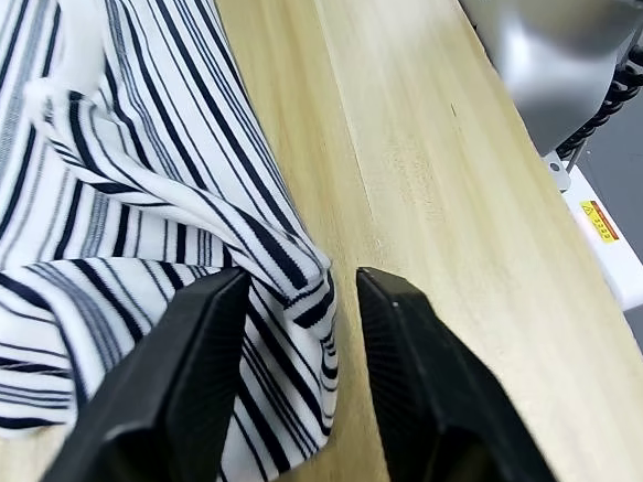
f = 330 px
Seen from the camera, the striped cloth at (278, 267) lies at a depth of 10.8 centimeters.
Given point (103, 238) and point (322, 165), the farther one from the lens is point (322, 165).
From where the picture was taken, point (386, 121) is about 16.8 centimeters away.
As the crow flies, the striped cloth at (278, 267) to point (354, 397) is 4.9 centimeters.
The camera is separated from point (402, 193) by 15.0 centimeters.
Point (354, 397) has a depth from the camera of 10.6 centimeters.
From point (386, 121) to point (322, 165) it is 4.4 centimeters.
